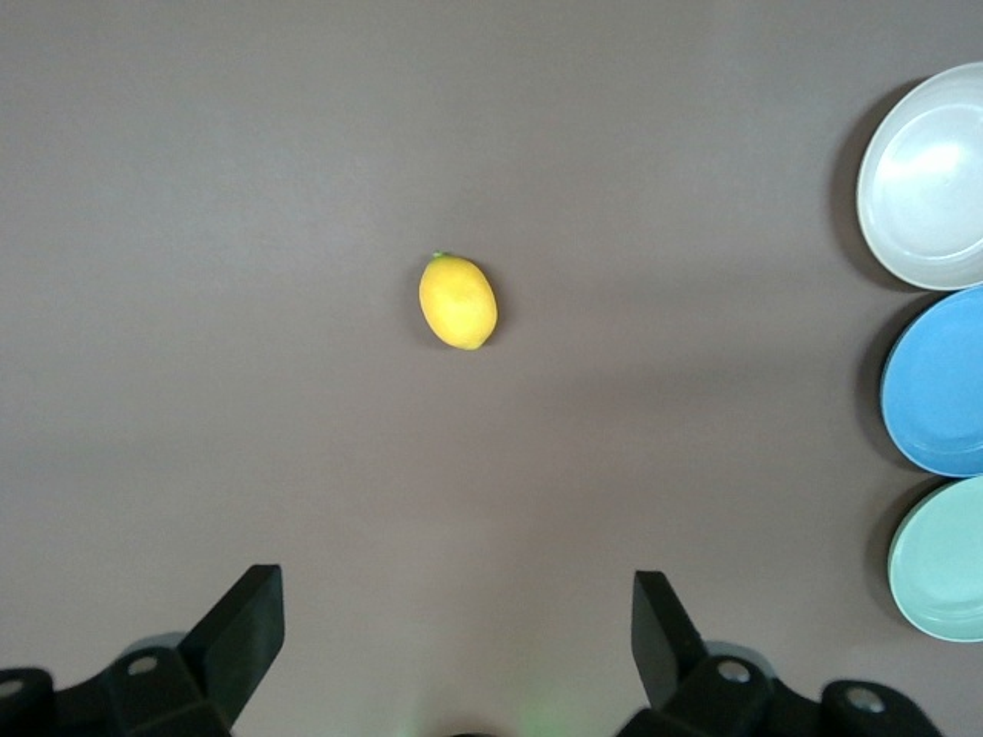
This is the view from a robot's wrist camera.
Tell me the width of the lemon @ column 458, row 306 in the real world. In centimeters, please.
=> 7.5 cm.
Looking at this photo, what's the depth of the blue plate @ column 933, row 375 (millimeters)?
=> 586 mm.
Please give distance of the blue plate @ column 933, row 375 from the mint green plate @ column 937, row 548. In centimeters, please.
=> 18.9 cm.
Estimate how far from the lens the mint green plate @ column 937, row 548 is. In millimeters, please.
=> 622 mm.
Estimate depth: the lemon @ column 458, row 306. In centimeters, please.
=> 52.1 cm.
